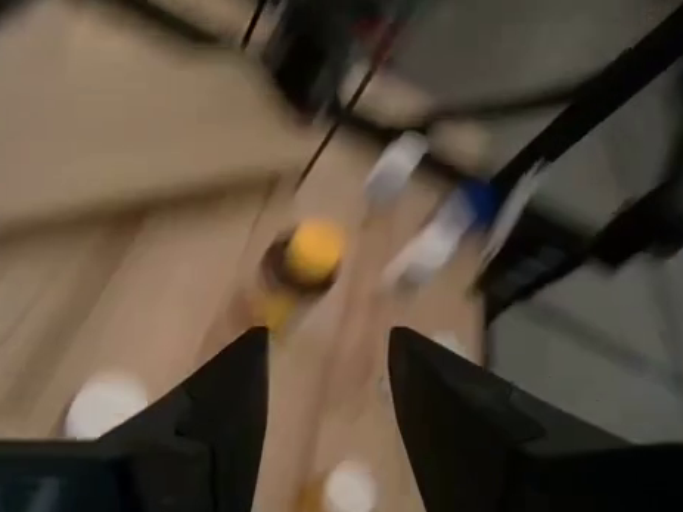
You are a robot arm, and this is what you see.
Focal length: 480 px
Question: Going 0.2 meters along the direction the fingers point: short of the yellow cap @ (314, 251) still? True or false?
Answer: True

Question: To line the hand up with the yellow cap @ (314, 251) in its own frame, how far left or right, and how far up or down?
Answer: Right by 0.008 meters; down by 0.072 meters

